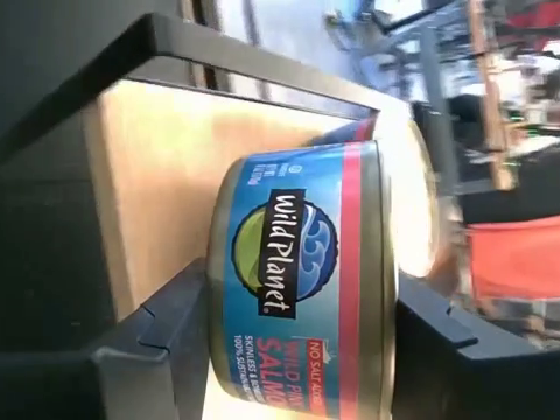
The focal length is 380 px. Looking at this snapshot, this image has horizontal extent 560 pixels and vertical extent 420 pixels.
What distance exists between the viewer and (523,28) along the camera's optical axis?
3127 millimetres

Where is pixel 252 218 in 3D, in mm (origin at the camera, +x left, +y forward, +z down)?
(6, 87, 2)

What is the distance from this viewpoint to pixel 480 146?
2979 millimetres

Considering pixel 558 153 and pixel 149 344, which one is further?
pixel 558 153

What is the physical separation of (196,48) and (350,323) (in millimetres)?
83

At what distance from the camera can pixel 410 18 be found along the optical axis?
3.157m

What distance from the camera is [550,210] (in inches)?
145.65

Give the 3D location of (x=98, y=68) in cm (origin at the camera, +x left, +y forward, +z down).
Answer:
(5.5, 11.0, -4.3)

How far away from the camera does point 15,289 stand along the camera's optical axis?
21.1cm

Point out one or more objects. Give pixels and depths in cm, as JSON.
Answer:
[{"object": "blue-and-red salmon tin", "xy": [301, 280], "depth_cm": 8.0}]

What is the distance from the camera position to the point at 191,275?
90 mm

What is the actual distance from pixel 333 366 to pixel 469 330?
0.027m

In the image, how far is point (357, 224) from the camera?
0.265 ft

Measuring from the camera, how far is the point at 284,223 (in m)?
0.084

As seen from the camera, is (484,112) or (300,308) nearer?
(300,308)

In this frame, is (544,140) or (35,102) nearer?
(35,102)

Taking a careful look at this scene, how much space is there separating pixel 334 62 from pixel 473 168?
1334 millimetres

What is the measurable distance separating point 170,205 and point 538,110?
3844 millimetres
